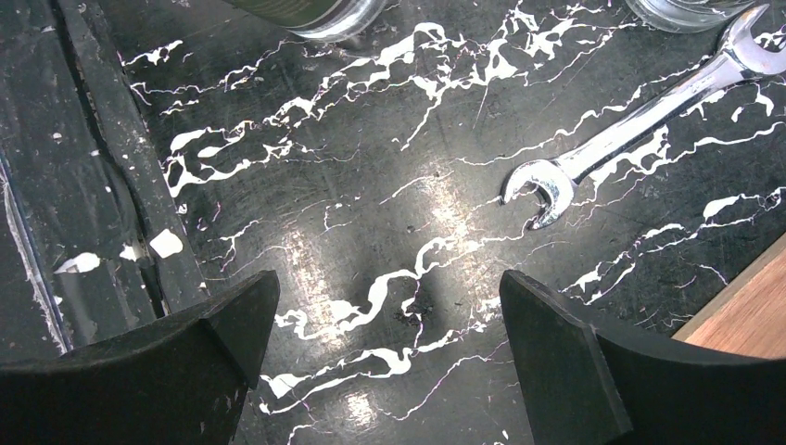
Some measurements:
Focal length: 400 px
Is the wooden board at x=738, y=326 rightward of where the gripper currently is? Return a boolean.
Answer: True
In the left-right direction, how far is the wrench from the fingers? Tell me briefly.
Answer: My estimate is 24.1 centimeters right.
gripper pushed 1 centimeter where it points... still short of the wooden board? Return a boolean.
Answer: True
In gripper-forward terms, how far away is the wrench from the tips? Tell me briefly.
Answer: The wrench: 17.3 centimeters.
